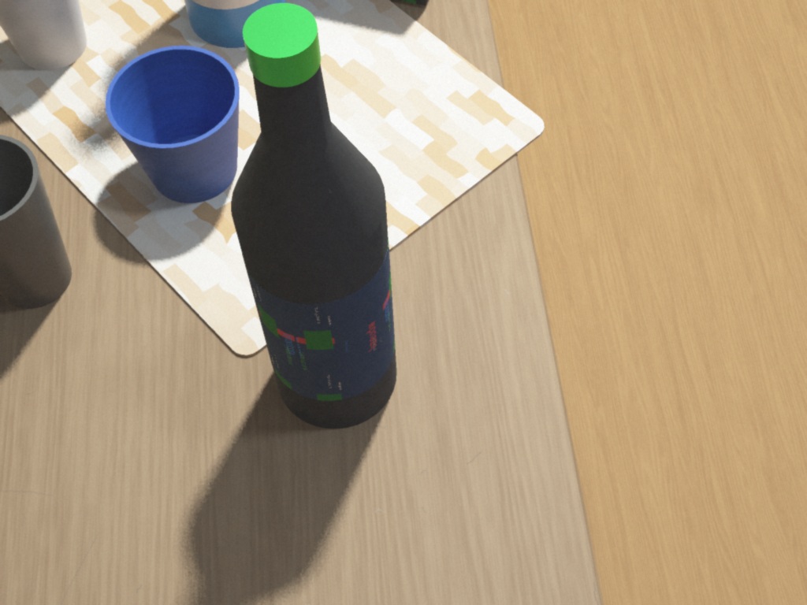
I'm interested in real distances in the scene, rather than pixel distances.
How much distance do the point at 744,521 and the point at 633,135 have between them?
2.073 ft

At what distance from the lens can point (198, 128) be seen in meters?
0.79

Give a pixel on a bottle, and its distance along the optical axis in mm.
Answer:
(313, 235), 514 mm

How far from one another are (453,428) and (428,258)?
0.411ft

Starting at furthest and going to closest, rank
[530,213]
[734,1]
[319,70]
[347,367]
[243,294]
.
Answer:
1. [734,1]
2. [530,213]
3. [243,294]
4. [347,367]
5. [319,70]

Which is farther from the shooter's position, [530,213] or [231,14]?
[530,213]

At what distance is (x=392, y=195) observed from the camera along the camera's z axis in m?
0.77

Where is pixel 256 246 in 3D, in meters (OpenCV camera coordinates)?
(-0.070, -0.026, 0.526)

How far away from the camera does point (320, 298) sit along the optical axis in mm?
550

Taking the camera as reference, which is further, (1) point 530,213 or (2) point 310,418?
(1) point 530,213

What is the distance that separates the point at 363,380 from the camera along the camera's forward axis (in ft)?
2.10

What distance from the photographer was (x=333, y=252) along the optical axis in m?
0.52

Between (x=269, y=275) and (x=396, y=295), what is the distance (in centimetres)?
20.1

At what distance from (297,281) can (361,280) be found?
0.03m

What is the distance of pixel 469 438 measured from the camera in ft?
2.22

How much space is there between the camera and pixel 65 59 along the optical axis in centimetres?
83.3

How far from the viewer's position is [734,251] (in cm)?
161.5

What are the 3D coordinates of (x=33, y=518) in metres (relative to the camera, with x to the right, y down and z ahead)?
(-0.219, 0.128, 0.658)
